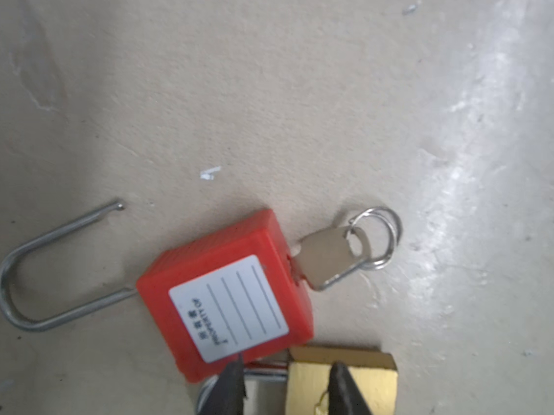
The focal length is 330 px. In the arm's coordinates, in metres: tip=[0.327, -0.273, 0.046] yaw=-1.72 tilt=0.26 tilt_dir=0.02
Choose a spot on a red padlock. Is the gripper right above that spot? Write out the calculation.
Red padlock: at (228, 301)
Spot straight below the gripper: (286, 354)
Gap right in the picture ≈ -0.018 m
Gap up in the picture ≈ 0.018 m
Picture right, in the arm's axes = (cos(yaw), sin(yaw)) = (cos(-1.72), sin(-1.72)) = (-0.149, -0.989)
Picture up, in the arm's axes = (-sin(yaw), cos(yaw)) = (0.989, -0.149)
Move = gap right × picture right + gap up × picture up = -0.018 × (-0.149, -0.989) + 0.018 × (0.989, -0.149) = (0.020, 0.015) m
New position = tip + move = (0.327, -0.273) + (0.020, 0.015) = (0.347, -0.258) m
Distance to move = √(0.020² + 0.015²) = 0.025 m
Lined up (within 0.02 m)? 0.025 ≥ 0.02, so no
